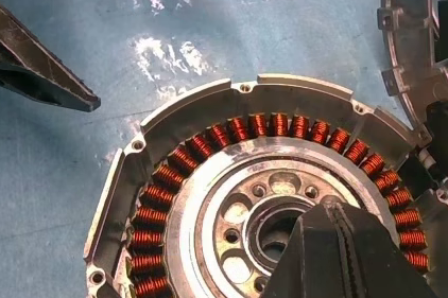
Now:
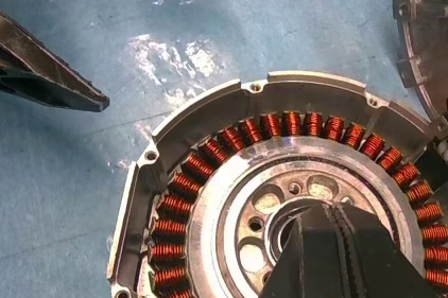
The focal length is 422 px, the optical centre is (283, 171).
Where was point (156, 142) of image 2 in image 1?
[144, 133]
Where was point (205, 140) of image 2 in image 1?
[192, 135]
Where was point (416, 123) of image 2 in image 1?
[399, 131]
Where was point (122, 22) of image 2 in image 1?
[119, 18]
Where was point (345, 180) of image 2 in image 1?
[327, 182]
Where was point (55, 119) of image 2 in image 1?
[44, 111]
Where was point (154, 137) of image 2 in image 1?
[142, 127]
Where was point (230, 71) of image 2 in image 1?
[224, 73]
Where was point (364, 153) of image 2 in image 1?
[348, 157]
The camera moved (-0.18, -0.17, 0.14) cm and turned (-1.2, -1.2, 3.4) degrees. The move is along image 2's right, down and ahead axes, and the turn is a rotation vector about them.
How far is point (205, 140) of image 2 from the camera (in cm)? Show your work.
In image 1: (192, 135)
Lens distortion: small
Corrected for the turn = (192, 135) rotated by (1.2, 1.2, -3.4) degrees = (199, 131)
Parallax in y = 131 - 140 = -9 px, too small to triangulate
Estimated depth ~ 11.7 cm
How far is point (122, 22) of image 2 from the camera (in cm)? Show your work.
In image 1: (119, 18)
Lens distortion: small
Corrected for the turn = (119, 18) rotated by (1.2, 1.2, -3.4) degrees = (119, 19)
Parallax in x = 119 - 122 = -3 px, too small to triangulate
Estimated depth ~ 16.0 cm
